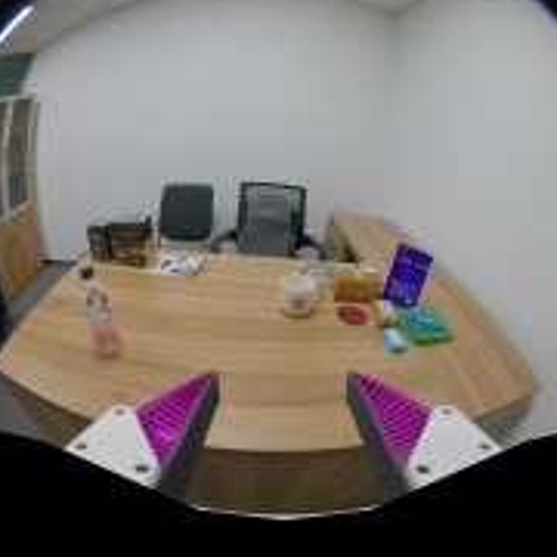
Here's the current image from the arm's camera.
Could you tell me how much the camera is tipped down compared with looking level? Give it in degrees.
30 deg
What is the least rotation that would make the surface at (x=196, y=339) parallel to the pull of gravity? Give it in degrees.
90 deg
